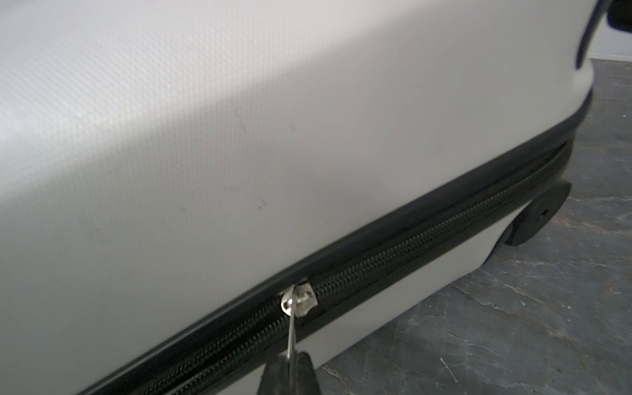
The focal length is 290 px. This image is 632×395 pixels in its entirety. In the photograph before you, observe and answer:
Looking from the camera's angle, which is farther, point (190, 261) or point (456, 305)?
point (456, 305)

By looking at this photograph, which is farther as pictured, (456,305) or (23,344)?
(456,305)

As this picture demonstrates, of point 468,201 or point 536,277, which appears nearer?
point 468,201

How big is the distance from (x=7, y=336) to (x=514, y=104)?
0.161 m

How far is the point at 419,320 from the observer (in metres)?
0.225

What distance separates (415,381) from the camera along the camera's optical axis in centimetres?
19.8

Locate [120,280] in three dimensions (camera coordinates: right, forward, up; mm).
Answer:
(-49, 68, -20)

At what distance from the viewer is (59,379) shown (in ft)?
0.248

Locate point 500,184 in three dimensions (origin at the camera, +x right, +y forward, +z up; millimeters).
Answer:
(80, 136, 5)

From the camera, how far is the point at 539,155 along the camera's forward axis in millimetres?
136

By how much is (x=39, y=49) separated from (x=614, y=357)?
0.314 metres

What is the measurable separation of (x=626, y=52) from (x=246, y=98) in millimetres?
595

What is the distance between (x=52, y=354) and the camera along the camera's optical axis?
0.069m

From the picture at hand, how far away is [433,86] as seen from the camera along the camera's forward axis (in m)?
0.086

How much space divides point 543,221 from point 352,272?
20.7 centimetres

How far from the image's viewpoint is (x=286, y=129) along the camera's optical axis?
0.070 m

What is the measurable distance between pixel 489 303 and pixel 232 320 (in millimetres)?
209

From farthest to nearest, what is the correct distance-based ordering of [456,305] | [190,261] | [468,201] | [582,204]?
[582,204] > [456,305] > [468,201] > [190,261]

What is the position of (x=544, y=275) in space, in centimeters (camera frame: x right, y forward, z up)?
(17.5, 24.2, -5.7)

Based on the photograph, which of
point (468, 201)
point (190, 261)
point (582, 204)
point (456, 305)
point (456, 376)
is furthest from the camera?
point (582, 204)

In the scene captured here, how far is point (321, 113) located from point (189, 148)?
0.032 metres

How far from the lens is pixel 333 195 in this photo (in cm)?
8.9

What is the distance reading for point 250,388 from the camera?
163mm
